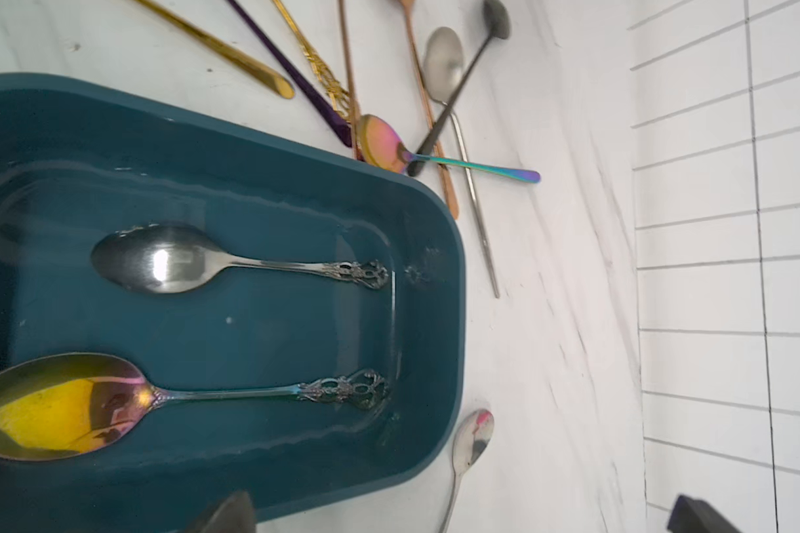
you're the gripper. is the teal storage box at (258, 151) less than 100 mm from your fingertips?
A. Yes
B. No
B
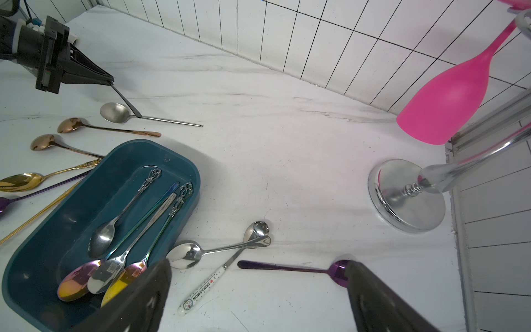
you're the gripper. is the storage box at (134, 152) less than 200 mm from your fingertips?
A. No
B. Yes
A
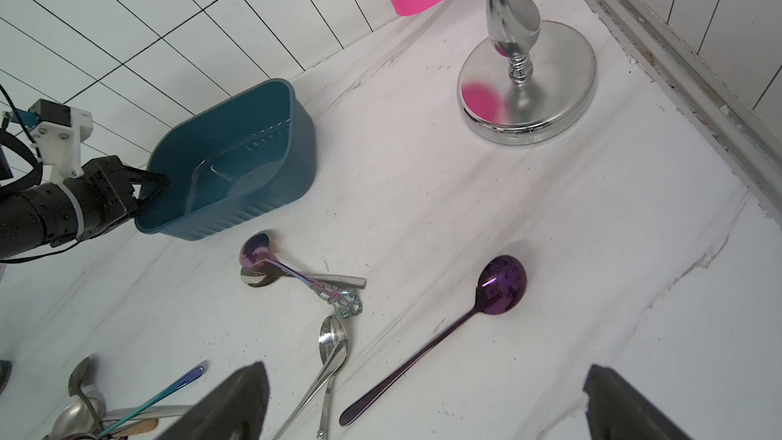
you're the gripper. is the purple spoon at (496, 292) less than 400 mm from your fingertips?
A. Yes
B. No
A
